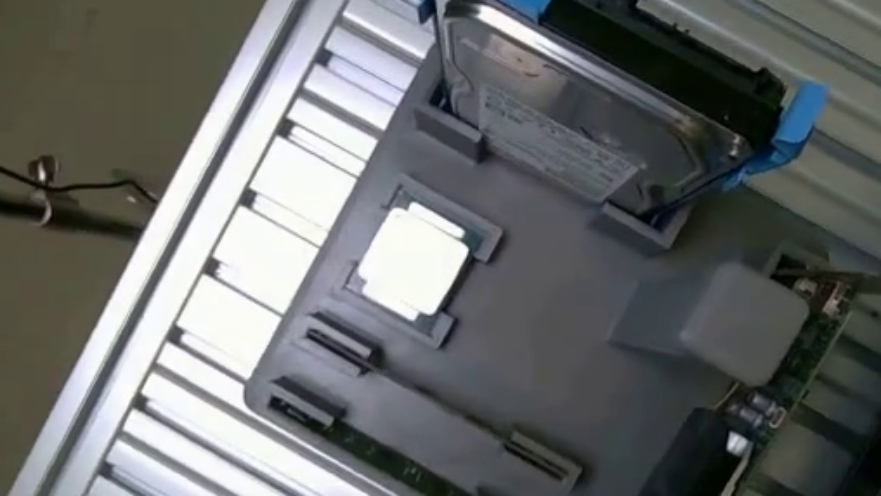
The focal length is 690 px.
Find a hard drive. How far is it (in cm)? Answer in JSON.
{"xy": [597, 96], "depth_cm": 19.1}
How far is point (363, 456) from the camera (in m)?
0.312
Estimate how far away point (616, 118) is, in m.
0.200
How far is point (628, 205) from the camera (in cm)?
28.1
